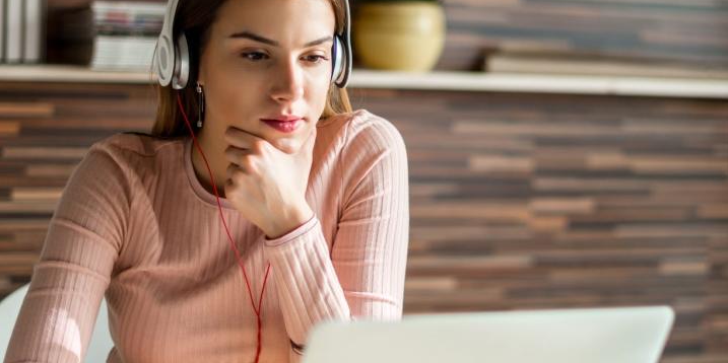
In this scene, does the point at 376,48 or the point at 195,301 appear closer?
the point at 195,301

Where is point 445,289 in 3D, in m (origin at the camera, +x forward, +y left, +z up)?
(2.80, -0.18, -0.24)

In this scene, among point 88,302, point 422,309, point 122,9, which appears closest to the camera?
point 88,302

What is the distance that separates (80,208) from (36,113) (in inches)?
42.1

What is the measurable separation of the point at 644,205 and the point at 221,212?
1.65m

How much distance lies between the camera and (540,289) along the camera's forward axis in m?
2.88

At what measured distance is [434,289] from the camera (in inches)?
110

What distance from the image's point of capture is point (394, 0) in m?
2.57

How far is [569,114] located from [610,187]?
0.67 feet

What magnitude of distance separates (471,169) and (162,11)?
2.69 feet

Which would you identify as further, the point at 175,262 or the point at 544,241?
the point at 544,241

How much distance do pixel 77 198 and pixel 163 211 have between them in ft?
0.36

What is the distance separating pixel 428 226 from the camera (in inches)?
109

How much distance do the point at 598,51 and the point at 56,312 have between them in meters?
1.80

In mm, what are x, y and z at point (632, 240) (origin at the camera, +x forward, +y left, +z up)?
(2960, -633, -140)

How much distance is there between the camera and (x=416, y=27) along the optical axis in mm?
2555

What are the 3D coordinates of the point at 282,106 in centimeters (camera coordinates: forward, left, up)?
(146, 9, 9)

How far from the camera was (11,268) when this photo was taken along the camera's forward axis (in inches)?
97.7

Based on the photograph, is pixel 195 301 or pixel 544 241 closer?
pixel 195 301

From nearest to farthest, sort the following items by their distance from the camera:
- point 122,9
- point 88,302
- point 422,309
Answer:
1. point 88,302
2. point 122,9
3. point 422,309

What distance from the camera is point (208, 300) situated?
1.51 meters

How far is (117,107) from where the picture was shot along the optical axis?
2546mm

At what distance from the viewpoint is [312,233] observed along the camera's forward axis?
1407mm
